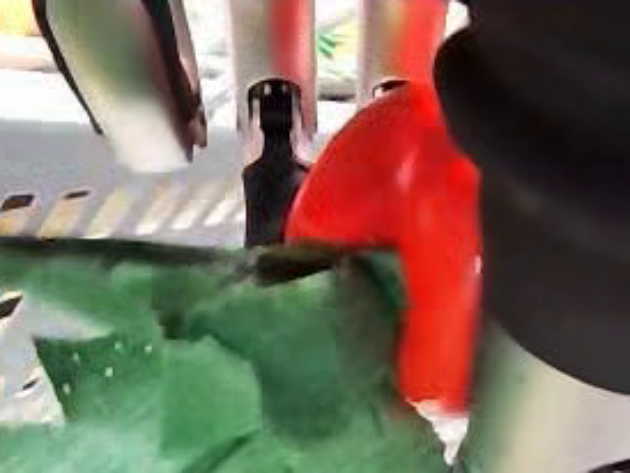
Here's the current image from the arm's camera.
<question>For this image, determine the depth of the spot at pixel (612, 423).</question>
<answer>Roughly 3.1 in from the viewpoint.</answer>
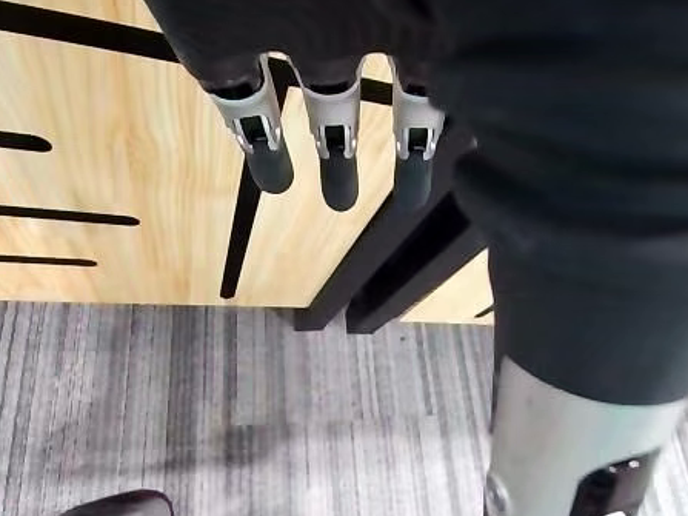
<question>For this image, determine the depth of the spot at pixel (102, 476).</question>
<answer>Roughly 25.5 in from the viewpoint.</answer>
